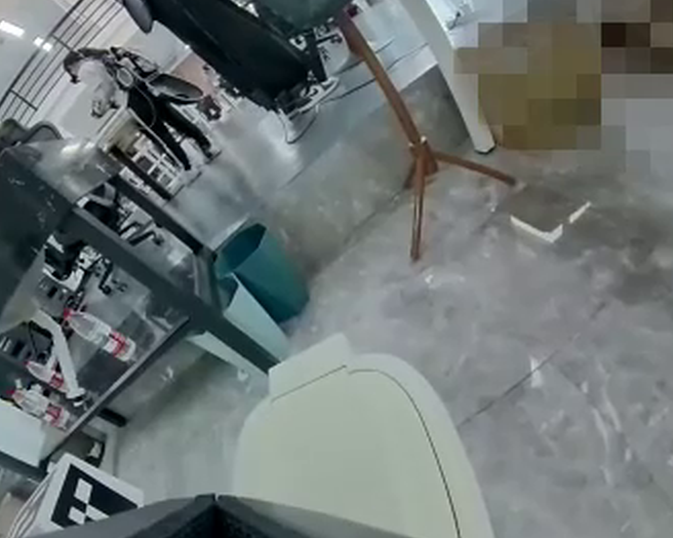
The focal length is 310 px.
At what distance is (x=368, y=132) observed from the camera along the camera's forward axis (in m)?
1.119

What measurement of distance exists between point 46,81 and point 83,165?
21.108 feet

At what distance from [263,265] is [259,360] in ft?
1.001

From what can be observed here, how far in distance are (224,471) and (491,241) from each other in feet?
3.322

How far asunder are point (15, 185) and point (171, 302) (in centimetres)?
37.8

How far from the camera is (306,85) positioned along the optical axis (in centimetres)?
165.0

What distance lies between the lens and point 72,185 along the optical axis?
1.452 ft

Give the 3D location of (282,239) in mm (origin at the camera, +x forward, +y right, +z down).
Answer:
(1150, -193, -112)

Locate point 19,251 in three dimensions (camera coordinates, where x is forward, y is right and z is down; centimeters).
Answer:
(37.3, -55.1, -7.1)

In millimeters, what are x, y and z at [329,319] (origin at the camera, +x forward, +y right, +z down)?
(1000, -19, 157)

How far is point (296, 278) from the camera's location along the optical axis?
1.059 m

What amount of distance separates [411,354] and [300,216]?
620mm

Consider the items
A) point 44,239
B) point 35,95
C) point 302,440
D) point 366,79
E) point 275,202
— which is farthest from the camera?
point 35,95

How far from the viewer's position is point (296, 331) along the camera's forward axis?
1.037 m

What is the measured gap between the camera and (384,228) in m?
1.178

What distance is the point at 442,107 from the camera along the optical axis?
3.943ft

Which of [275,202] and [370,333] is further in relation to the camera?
[275,202]

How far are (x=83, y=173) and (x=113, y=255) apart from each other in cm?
22.6

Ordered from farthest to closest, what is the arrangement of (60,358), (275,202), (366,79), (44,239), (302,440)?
(366,79) → (275,202) → (60,358) → (44,239) → (302,440)

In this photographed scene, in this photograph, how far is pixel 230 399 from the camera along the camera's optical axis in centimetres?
95.3

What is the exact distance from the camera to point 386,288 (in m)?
0.972

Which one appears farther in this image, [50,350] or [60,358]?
[50,350]

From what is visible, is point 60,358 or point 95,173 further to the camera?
point 60,358
